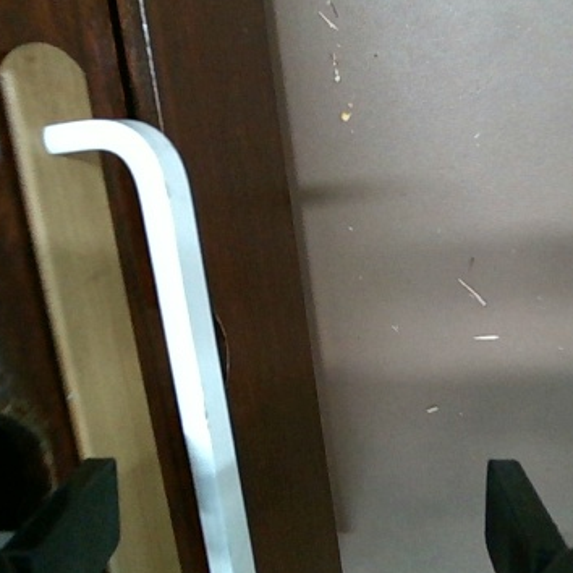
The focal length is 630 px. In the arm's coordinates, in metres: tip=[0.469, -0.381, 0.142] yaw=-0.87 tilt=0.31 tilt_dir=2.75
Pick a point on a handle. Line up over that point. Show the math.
Handle: pixel (138, 143)
Spot straight below the gripper: (407, 297)
Offset right in the image ≈ -0.039 m
Offset up in the image ≈ 0.087 m
Image right, in the arm's axes = (cos(yaw), sin(yaw)) = (cos(-0.87), sin(-0.87)) = (0.645, -0.764)
Image up, in the arm's axes = (-sin(yaw), cos(yaw)) = (0.764, 0.645)
Move = offset right · image right + offset up · image up = -0.039 · (0.645, -0.764) + 0.087 · (0.764, 0.645) = (0.041, 0.086) m
Target = tip + move = (0.469, -0.381) + (0.041, 0.086) = (0.510, -0.295) m
Distance to move = √(0.041² + 0.086²) = 0.095 m
Already lined up (within 0.02 m)? 0.095 ≥ 0.02, so no
